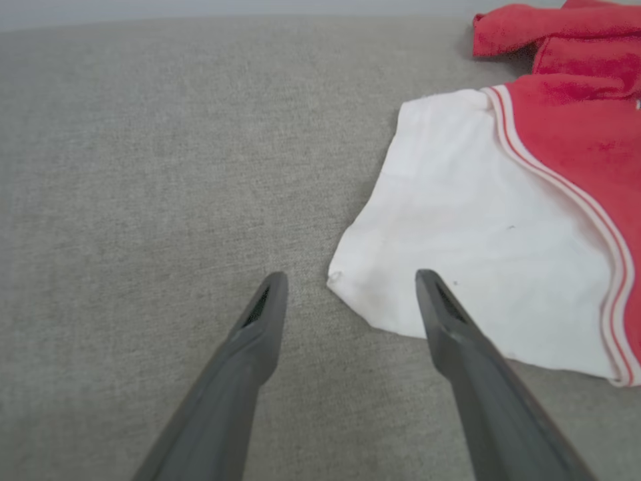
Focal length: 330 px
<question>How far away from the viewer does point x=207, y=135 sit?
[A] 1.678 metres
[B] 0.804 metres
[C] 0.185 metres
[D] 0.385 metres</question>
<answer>[C] 0.185 metres</answer>
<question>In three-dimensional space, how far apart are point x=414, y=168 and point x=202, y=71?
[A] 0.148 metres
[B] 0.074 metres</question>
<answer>[A] 0.148 metres</answer>
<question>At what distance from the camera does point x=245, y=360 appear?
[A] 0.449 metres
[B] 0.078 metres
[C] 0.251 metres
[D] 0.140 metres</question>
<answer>[B] 0.078 metres</answer>
